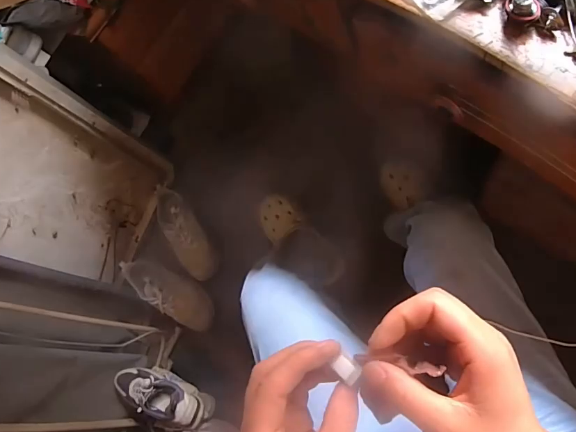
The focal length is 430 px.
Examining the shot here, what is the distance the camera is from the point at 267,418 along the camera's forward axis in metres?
0.224

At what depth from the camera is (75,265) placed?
3.443 feet

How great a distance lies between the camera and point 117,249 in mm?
1182

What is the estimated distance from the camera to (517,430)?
0.192m

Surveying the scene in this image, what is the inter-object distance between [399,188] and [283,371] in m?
0.854

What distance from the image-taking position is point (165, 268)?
1139 mm

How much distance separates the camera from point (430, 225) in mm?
526

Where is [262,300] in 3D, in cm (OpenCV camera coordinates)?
(-3.5, 11.2, 57.1)

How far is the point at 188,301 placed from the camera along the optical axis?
1.139m

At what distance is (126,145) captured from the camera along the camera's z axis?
1074 mm

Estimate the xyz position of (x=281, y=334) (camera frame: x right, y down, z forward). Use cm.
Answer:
(-1.1, 15.2, 54.2)

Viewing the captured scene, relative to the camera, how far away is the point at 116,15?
0.956 metres

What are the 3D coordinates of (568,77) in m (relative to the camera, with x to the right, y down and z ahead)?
(0.221, -0.124, 0.286)
